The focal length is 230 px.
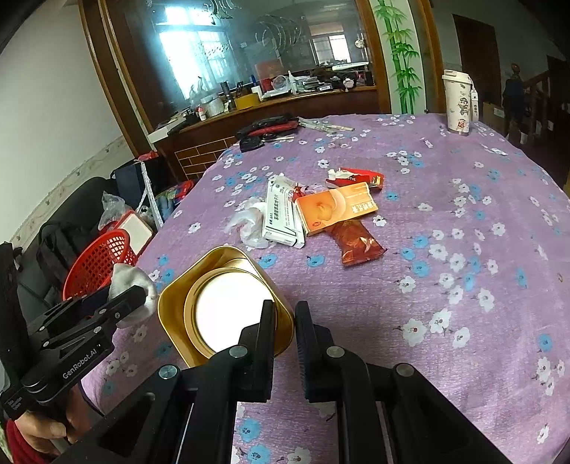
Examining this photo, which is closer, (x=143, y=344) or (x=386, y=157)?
(x=143, y=344)

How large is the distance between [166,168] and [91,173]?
0.61 metres

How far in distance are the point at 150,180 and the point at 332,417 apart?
1320mm

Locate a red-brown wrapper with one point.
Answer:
(356, 240)

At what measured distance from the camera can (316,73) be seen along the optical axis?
78.8cm

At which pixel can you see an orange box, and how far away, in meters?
[336,207], 0.280 meters

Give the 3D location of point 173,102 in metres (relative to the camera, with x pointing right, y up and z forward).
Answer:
(-0.690, 0.823, 1.140)

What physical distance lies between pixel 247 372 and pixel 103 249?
540 mm

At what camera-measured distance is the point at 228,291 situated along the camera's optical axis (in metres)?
0.12

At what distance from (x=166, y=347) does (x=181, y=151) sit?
1.17m

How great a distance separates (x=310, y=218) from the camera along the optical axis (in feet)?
0.90

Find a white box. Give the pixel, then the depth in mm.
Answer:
(282, 218), 289 mm

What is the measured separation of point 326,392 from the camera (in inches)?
2.35

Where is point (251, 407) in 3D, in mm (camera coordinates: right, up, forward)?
(-28, -145, 147)

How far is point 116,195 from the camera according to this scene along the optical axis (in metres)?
1.03

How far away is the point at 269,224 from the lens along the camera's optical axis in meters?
0.27

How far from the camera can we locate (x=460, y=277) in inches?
7.30

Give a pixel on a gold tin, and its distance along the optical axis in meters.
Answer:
(219, 307), 0.116 meters

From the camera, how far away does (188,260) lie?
316mm

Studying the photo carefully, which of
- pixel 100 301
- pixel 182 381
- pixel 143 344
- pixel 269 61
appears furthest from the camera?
pixel 269 61

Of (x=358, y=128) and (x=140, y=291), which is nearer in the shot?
(x=140, y=291)

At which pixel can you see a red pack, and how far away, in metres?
(355,177), 0.312 metres
